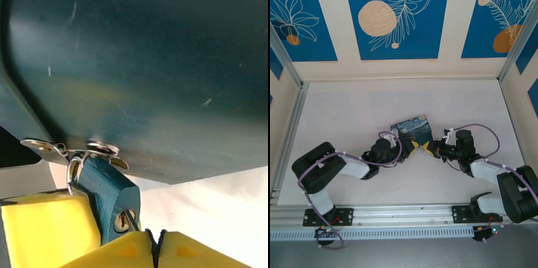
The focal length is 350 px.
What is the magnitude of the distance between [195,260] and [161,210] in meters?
0.285

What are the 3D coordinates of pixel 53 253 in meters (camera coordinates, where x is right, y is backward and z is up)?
(-0.026, -0.116, -0.039)

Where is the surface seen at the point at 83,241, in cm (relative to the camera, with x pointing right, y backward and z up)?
(-1.6, -11.3, -3.4)

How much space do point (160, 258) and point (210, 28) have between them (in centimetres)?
4.8

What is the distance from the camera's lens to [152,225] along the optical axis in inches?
15.32

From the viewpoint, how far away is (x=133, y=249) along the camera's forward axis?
82 mm

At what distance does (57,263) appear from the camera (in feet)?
0.377

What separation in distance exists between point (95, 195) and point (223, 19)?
77mm

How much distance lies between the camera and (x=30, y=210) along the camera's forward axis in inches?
4.83

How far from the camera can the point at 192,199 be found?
0.934 feet

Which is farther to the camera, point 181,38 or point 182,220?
point 182,220

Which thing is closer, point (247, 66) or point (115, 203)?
point (247, 66)

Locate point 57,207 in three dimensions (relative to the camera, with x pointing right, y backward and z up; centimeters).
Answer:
(-2.5, -12.0, -2.4)

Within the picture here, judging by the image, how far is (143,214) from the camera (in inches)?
16.40

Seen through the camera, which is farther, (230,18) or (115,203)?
(115,203)

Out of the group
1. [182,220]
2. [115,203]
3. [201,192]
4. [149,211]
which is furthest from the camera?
[149,211]

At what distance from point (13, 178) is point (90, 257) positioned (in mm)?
130

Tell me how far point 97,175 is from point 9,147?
0.093 metres

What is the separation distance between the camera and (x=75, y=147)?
5.02 inches

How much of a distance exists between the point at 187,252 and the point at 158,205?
0.288 metres

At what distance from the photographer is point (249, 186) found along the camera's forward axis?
0.687 feet

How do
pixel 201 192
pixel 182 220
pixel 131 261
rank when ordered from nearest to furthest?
pixel 131 261
pixel 201 192
pixel 182 220

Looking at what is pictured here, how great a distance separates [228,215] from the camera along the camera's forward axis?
0.236 metres
